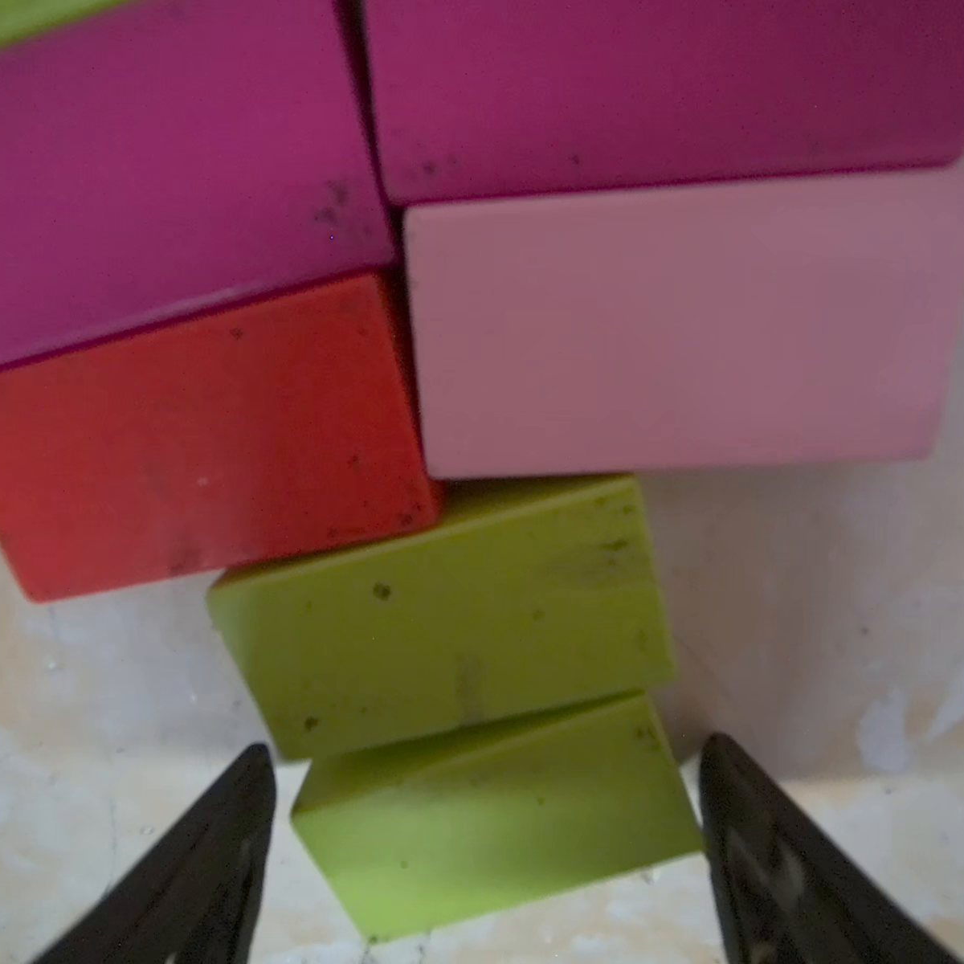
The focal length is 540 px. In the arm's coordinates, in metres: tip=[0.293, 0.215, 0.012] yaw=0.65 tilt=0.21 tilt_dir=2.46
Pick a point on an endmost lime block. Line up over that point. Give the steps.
Endmost lime block: pixel (491, 821)
Going straight down, the gripper lands at: (473, 784)
Error right in the picture: about 0.002 m
Error up in the picture: about 0.003 m
Picture right, in the arm's axes = (cos(yaw), sin(yaw)) = (cos(0.65), sin(0.65)) = (0.796, 0.605)
Picture up, in the arm's axes = (-sin(yaw), cos(yaw)) = (-0.605, 0.796)
Move = error right * picture right + error up * picture up = 0.002 * (0.796, 0.605) + 0.003 * (-0.605, 0.796) = (0.000, 0.004) m
Target = tip + move = (0.293, 0.215) + (0.000, 0.004) = (0.293, 0.219) m
Distance to move = sqrt(0.000^2 + 0.004^2) = 0.004 m
Lined up before the move (within 0.02 m)? 0.004 < 0.02, so yes
